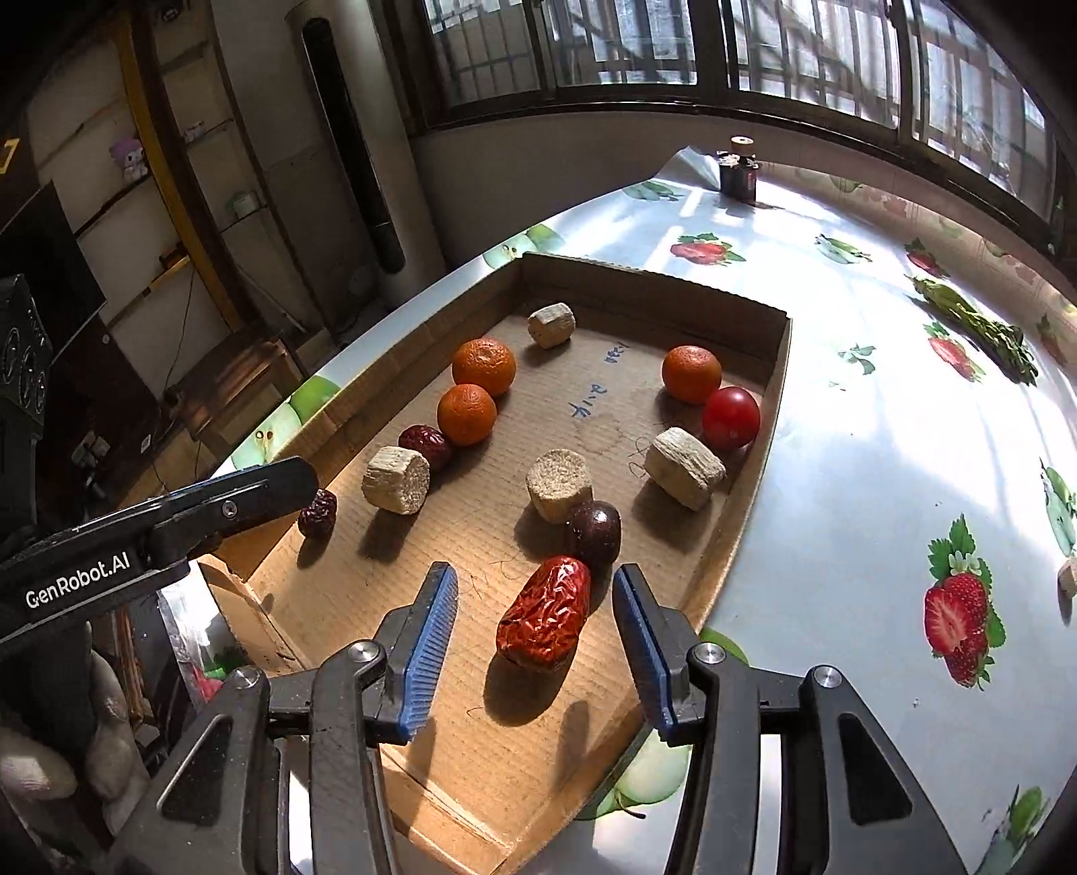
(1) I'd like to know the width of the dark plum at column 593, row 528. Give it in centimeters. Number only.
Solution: 2.0
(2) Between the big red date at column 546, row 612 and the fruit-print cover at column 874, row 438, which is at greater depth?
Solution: fruit-print cover
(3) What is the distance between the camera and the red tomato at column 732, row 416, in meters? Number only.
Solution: 0.177
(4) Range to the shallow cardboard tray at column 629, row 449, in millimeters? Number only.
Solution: 200
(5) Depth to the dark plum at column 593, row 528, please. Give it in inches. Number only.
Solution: 5.9
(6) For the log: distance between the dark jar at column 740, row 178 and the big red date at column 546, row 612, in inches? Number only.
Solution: 24.1
